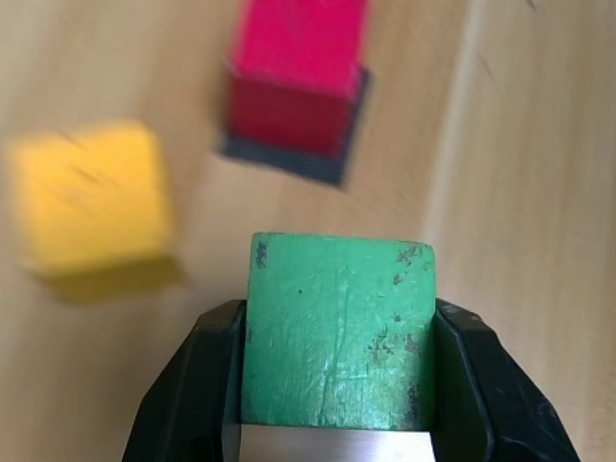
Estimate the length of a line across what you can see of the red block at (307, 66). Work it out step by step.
True span ≈ 3.8 cm
Opposite edges: (234, 54), (360, 75)
Span in pixels = sqrt((360 - 234)^2 + (75 - 54)^2) = 128 px
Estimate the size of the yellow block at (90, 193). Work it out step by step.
True span ≈ 4.9 cm
Opposite edges: (80, 131), (108, 296)
Span in pixels = sqrt((108 - 80)^2 + (296 - 131)^2) = 167 px
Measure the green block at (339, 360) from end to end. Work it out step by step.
True span ≈ 3.8 cm
Opposite edges: (337, 427), (345, 239)
Span in pixels = sqrt((345 - 337)^2 + (427 - 239)^2) = 188 px
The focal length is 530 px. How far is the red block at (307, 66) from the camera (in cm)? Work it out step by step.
Distance = focal length * true span / span in pixels = 530 * 3.8 / 128 = 15.7 cm
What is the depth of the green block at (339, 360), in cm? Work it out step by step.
Distance = focal length * true span / span in pixels = 530 * 3.8 / 188 = 10.7 cm
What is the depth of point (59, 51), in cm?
19.0
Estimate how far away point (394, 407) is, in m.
0.105
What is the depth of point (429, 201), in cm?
18.7
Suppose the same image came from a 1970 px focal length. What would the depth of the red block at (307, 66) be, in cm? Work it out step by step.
Distance = focal length * true span / span in pixels = 1970 * 3.8 / 128 = 58.5 cm
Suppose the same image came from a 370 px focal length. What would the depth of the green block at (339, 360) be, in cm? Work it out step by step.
Distance = focal length * true span / span in pixels = 370 * 3.8 / 188 = 7.5 cm
